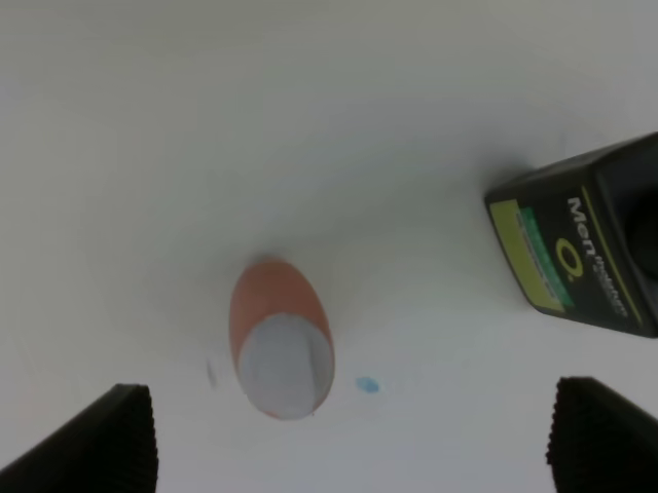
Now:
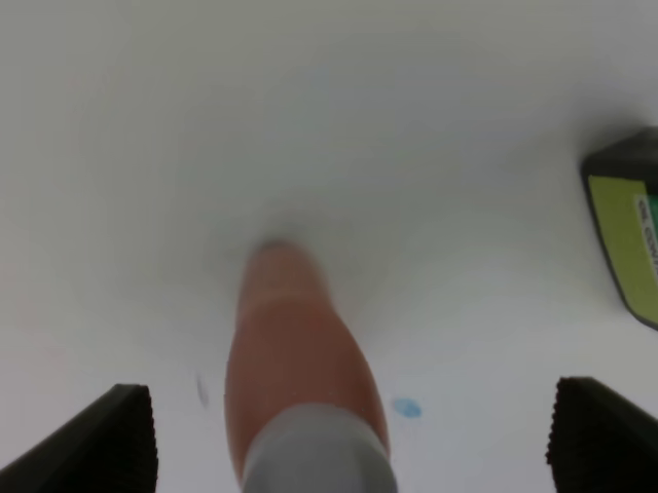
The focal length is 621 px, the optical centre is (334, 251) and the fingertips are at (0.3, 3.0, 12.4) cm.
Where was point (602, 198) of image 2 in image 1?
[498, 217]
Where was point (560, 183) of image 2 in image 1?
[471, 211]
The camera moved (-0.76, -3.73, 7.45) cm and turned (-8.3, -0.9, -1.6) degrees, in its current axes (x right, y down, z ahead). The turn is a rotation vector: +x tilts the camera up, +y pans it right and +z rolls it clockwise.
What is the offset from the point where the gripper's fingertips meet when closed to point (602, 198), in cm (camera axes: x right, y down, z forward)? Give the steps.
Match in image 1: (498, 217)
Lens distortion: small
With the camera's turn undone = (498, 217) rotated by (8.3, 0.9, 1.6) degrees = (514, 130)
Shift in x = 514 - 602 = -88 px
Pixels from centre = 514 - 334 = 180 px
Depth = (focal length * move right - pixels from centre * move ahead) / shift = (621 * (-0.76) - 180 * 7.45) / (-88) = (-471.96 - 1341) / (-88) = -1812.96 / (-88) = 20.6 cm
Right of the camera = (x - centre x) * depth / focal length = (602 - 334) * 20.6 / 621 = 8.9 cm
Down from the camera = (y - centre y) * depth / focal length = (198 - 251) * 20.6 / 621 = -1.8 cm
From the fingertips = (right, down, depth) - fingertips = (8.9, -1.8, 20.6) - (0.3, 3.0, 12.4) = (8.6, -4.8, 8.2) cm
Would the fingertips close on that exact spot? no
